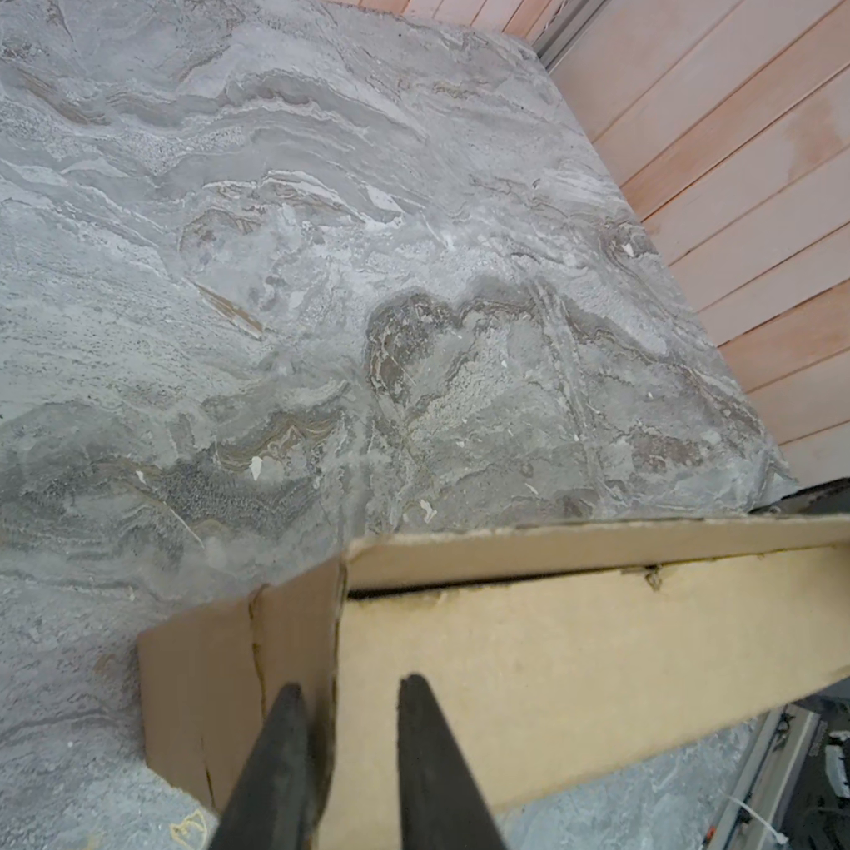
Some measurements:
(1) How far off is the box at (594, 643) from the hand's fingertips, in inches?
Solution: 3.6 in
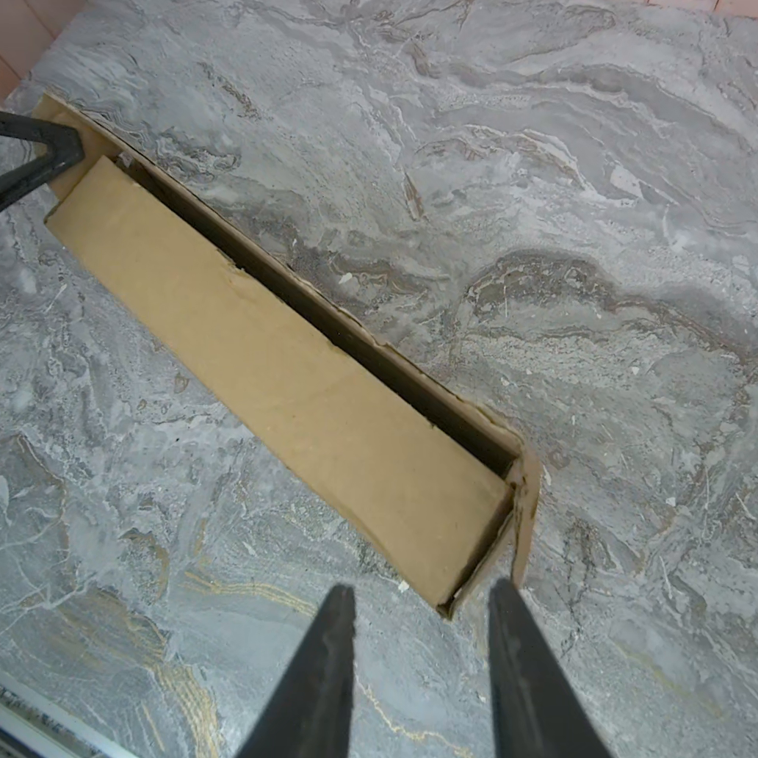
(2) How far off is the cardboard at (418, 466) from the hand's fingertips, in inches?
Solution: 3.6 in
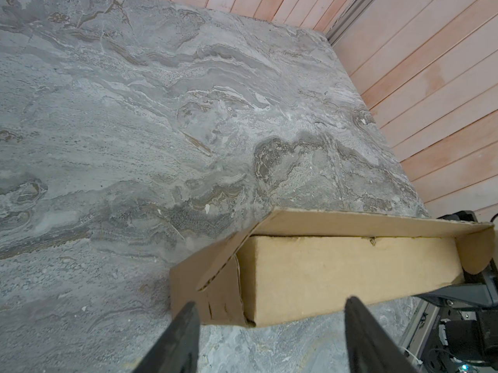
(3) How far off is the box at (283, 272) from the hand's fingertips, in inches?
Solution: 2.9 in
